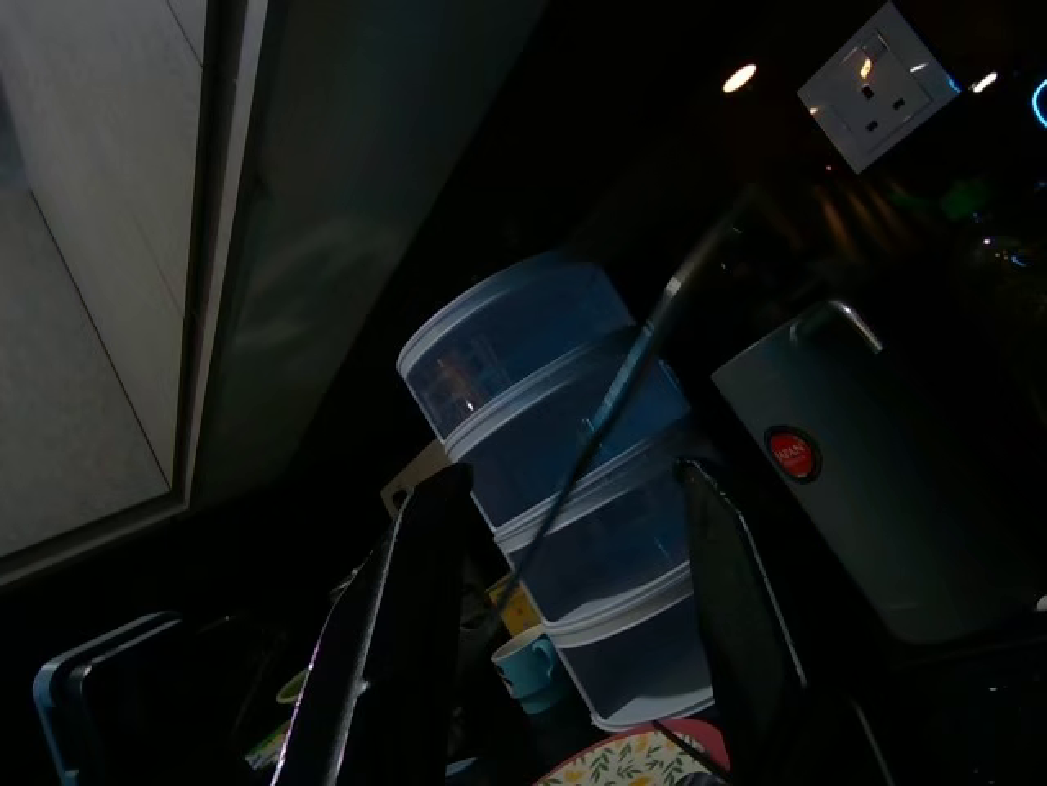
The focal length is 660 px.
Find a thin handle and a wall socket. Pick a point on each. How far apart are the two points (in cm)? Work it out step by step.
Thin handle: at (808, 323), depth ≈ 43.5 cm
Wall socket: at (880, 85), depth ≈ 46.5 cm
Gap across the image ≈ 18.3 cm
Depth gap = 46.5 - 43.5 = 3.0 cm
Total distance = √(gap across the image² + depth gap²) = √(18.3² + 3.0²) = 18.5 cm
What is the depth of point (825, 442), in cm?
45.3
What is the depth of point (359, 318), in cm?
98.2
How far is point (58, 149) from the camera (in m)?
1.018
